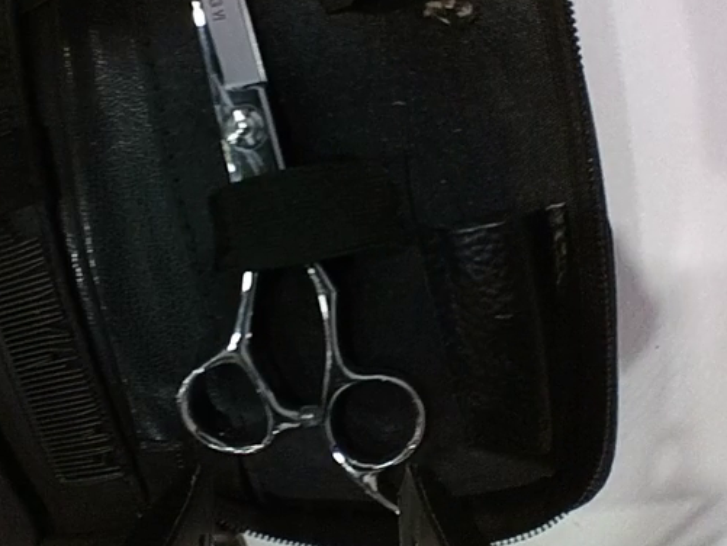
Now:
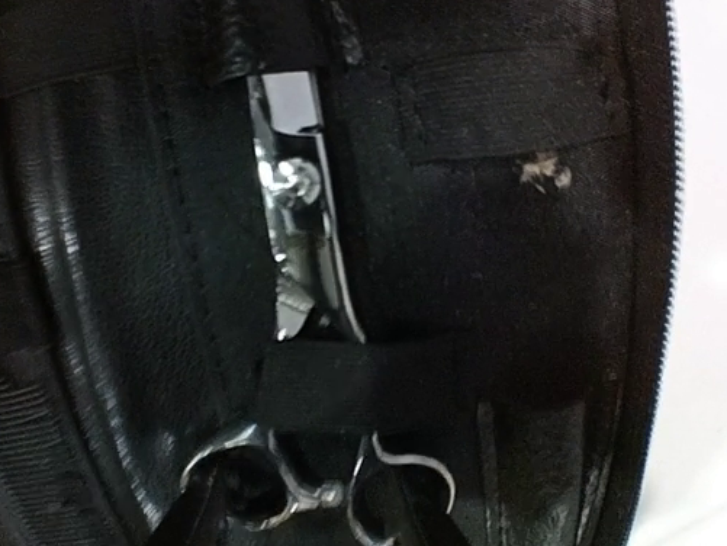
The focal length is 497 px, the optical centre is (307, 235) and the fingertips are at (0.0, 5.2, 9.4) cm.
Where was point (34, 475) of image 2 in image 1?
[30, 326]
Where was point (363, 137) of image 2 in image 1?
out of view
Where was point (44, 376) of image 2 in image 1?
[42, 229]
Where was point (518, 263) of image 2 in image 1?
[437, 90]
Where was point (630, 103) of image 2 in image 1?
out of view
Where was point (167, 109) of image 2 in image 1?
out of view
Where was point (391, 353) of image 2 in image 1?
[324, 174]
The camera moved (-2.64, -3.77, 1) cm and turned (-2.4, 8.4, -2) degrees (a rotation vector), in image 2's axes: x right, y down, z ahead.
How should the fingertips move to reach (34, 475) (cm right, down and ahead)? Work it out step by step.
In image 1: (30, 326)
Lens distortion: too large to triangulate
Depth ~ 9.2 cm
Right of the camera ~ -6.2 cm
Down from the camera ~ 5.4 cm
Offset = (right, down, depth) - fingertips = (-6.2, 5.4, 9.2) - (0.0, 5.2, 9.4) = (-6.2, 0.2, -0.2) cm
Between the fingers? no
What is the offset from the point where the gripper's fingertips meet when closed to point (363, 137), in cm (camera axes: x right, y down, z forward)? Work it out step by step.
In image 1: out of view, so can't triangulate
Depth ~ 8.3 cm
Right of the camera = (x - centre x) * depth / focal length = (363 - 307) * 8.3 / 497 = 0.9 cm
Down from the camera = (y - centre y) * depth / focal length = (137 - 235) * 8.3 / 497 = -1.6 cm
Offset = (right, down, depth) - fingertips = (0.9, -1.6, 8.3) - (0.0, 5.2, 9.4) = (0.9, -6.8, -1.1) cm
Between the fingers? no
